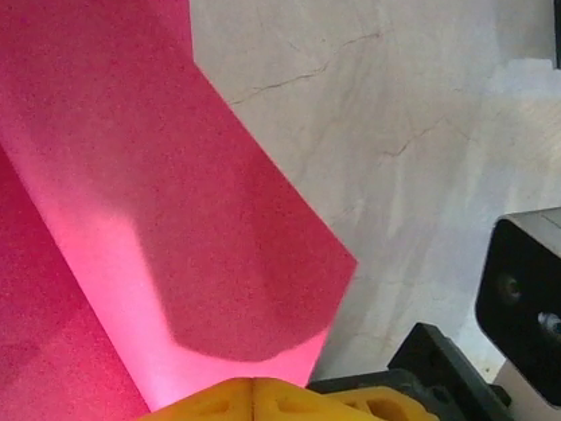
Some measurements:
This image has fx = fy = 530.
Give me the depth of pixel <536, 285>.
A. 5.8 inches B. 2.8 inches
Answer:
A.
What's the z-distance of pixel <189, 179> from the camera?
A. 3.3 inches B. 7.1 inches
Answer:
A.
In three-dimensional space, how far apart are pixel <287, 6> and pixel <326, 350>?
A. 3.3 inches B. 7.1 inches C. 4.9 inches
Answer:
C.
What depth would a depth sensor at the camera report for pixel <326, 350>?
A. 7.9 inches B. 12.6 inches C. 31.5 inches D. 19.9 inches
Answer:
A.
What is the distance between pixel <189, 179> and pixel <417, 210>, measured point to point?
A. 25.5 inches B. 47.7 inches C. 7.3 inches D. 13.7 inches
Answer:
C.
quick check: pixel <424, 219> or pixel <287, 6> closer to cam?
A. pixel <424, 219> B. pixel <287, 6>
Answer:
B.
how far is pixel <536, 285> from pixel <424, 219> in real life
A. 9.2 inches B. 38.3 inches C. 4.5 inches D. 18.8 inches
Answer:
C.
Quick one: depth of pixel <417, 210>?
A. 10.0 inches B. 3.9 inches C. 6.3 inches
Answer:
A.
